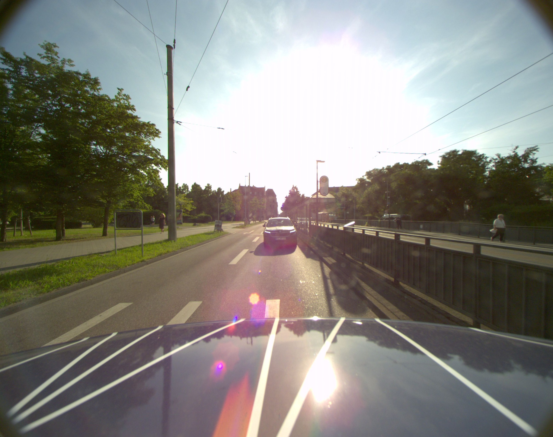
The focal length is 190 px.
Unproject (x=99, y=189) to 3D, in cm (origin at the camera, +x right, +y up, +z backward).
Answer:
(-1056, 184, -1154)

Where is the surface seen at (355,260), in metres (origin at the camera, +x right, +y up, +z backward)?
(2.18, -1.12, -5.46)

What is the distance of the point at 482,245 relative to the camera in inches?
416

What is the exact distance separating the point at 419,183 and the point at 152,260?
37182 millimetres

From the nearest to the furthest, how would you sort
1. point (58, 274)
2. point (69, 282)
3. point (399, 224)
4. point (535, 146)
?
point (69, 282)
point (58, 274)
point (399, 224)
point (535, 146)

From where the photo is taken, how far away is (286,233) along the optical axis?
10.0 meters

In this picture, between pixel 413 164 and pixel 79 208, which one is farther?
pixel 413 164

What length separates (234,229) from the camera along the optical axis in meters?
25.1

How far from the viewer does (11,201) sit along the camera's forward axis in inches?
441

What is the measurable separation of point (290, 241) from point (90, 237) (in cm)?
1494

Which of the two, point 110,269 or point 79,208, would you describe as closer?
point 110,269

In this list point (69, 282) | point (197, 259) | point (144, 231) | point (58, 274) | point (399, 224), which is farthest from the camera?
point (399, 224)

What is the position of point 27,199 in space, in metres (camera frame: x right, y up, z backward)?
(-14.76, 1.24, -11.46)

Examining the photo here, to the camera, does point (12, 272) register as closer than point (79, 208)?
Yes

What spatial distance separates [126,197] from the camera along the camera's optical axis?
43.1ft

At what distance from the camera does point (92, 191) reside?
11148 millimetres

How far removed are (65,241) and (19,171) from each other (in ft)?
15.9

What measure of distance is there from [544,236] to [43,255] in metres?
23.2

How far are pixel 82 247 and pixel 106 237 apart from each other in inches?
204

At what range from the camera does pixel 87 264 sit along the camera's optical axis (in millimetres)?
6345

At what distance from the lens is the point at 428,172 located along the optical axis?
106 ft

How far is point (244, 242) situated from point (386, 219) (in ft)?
73.9

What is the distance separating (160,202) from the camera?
52.1 metres
